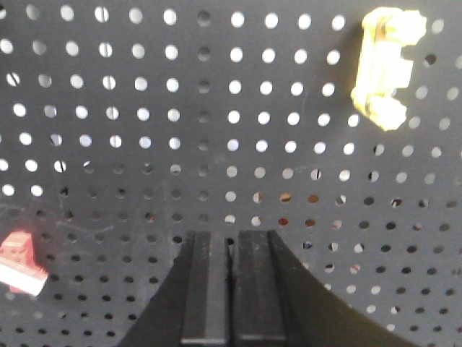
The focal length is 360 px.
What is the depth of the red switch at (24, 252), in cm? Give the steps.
Actual size ≈ 3.8 cm
Edges: (24, 230), (24, 293)
Size in the image = 293 - 230 = 63 px
Depth = focal length · actual size / size in the image = 360 · 3.8 / 63 = 21.7 cm
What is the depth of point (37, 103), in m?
0.19
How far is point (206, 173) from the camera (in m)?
0.20
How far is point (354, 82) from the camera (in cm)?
18.1
